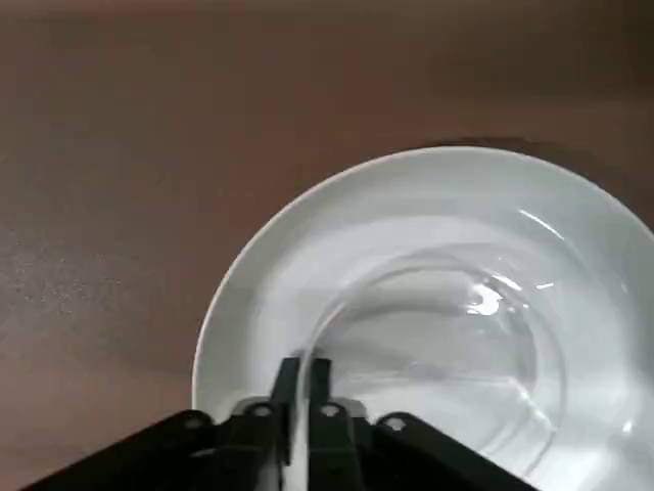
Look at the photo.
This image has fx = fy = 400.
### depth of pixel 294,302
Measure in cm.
15.2 cm or so.

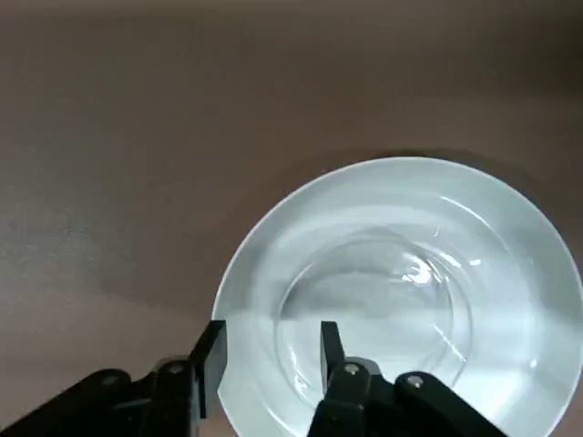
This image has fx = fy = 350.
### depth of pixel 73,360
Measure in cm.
19.2 cm or so.

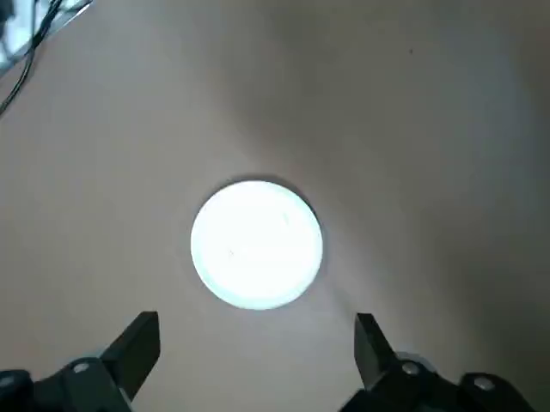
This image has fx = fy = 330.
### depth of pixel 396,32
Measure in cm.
44.1 cm or so.

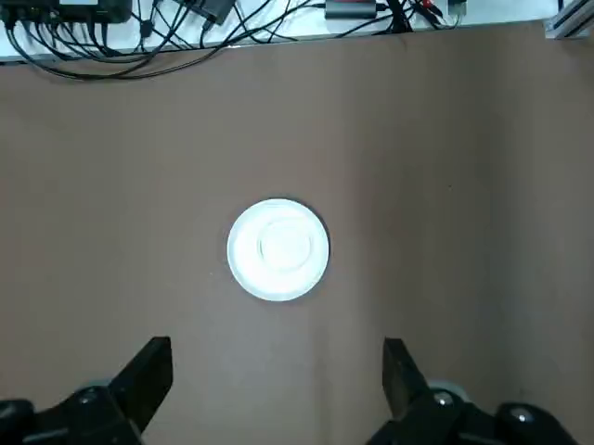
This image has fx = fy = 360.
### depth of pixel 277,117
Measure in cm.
68.0 cm or so.

